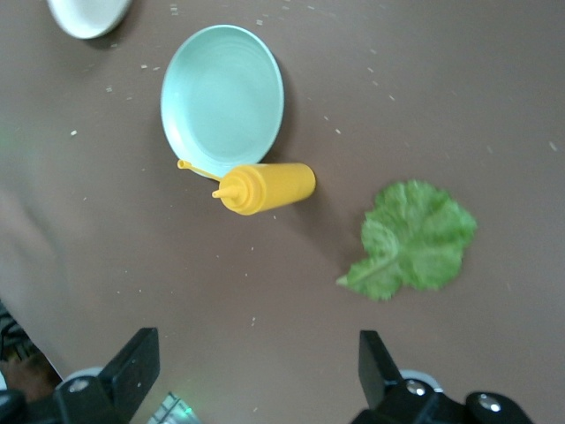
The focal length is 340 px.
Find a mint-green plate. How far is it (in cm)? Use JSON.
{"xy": [222, 94], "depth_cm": 47.7}
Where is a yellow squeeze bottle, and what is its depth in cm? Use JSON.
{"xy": [252, 189], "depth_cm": 30.4}
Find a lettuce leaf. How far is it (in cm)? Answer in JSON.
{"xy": [417, 233], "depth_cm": 38.3}
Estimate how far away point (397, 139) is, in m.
0.388
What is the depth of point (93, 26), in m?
0.551
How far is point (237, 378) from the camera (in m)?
0.540
